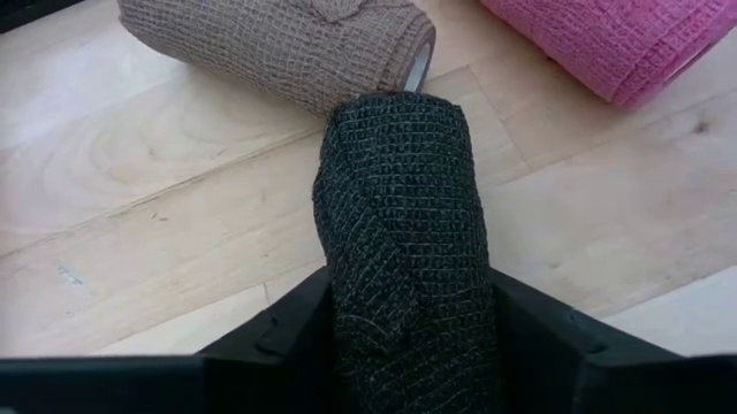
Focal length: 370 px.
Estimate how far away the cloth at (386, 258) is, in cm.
8.4
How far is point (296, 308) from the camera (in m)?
0.075
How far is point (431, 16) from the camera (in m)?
0.143
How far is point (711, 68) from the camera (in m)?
0.120
